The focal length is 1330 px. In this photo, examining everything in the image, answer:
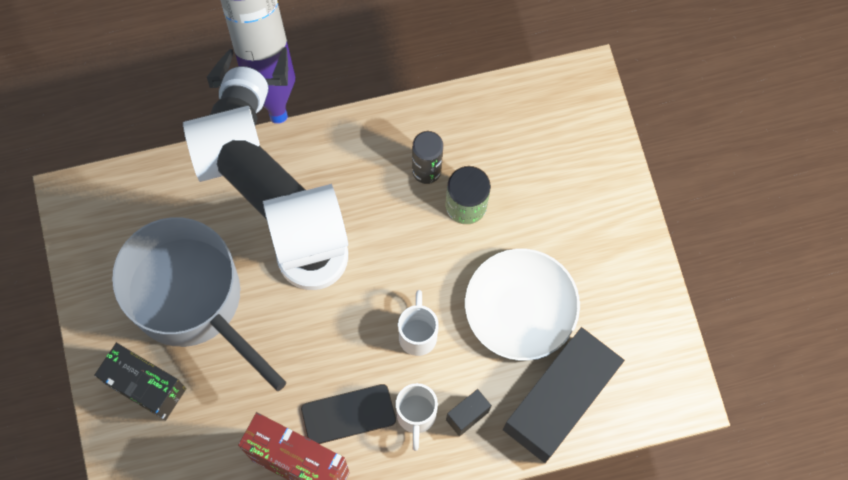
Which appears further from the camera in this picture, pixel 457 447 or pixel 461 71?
pixel 461 71

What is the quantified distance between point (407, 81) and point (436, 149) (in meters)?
0.866

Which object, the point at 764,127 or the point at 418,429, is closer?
the point at 418,429

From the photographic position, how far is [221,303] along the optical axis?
7.558 ft

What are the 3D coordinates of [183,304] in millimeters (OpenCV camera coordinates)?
(-415, 111, 2302)

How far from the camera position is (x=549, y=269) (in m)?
2.307

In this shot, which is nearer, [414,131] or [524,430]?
[524,430]

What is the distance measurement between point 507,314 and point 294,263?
0.388 metres

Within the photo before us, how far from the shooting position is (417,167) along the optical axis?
2.304 metres

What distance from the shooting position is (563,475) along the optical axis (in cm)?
283.7

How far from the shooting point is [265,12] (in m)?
2.135

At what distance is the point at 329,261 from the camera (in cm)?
229.5

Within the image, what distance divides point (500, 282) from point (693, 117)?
96.6cm

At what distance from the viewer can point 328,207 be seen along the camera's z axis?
188.6 centimetres

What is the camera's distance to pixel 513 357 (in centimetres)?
224.2

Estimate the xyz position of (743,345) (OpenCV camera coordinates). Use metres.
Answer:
(0.700, 0.231, 2.922)

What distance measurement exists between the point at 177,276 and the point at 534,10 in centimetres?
123.4

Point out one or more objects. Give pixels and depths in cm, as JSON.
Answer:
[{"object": "mug", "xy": [416, 410], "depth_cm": 225.6}, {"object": "box", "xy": [563, 395], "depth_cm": 217.7}]
